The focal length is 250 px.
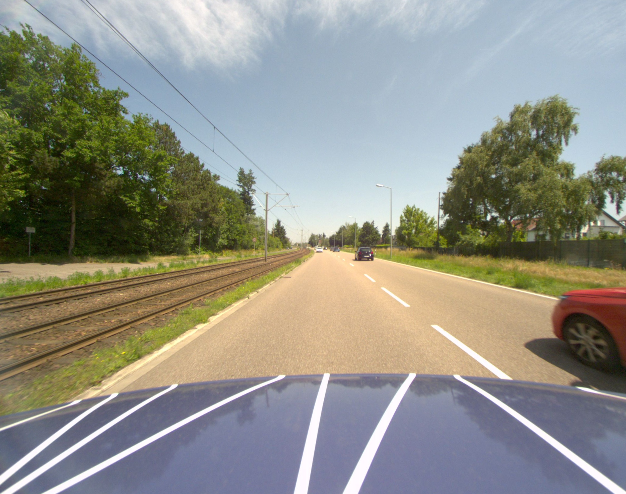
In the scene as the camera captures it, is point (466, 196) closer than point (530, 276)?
No

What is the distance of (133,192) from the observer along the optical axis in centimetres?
2354

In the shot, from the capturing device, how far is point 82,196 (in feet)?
73.5

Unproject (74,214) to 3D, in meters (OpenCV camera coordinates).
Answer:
(-20.54, -2.78, 23.26)

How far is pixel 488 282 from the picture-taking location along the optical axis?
10.4 metres

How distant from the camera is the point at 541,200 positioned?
18737mm

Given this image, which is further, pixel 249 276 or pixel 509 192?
pixel 509 192

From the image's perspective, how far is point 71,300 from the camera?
8632 mm

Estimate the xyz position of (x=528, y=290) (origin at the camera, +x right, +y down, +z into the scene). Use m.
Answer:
(7.29, 1.47, 8.14)

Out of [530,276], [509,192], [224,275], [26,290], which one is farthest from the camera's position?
[509,192]

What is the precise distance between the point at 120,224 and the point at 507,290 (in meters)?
30.1

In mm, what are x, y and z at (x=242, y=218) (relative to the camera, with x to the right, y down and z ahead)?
(-15596, -6441, 58127)

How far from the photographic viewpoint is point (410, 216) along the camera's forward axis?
56309 millimetres

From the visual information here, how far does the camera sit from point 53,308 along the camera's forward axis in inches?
285

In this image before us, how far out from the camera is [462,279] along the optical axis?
1202 cm

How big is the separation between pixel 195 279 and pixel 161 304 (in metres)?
5.43

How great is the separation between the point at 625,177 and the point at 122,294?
110ft

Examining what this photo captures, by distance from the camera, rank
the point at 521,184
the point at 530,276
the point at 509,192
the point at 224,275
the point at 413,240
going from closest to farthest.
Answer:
the point at 530,276, the point at 224,275, the point at 521,184, the point at 509,192, the point at 413,240

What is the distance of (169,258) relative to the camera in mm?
28266

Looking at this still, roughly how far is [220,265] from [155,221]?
13713mm

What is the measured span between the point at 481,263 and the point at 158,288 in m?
19.4

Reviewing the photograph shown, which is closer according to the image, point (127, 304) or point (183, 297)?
point (127, 304)

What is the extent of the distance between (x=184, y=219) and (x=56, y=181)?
39.8ft
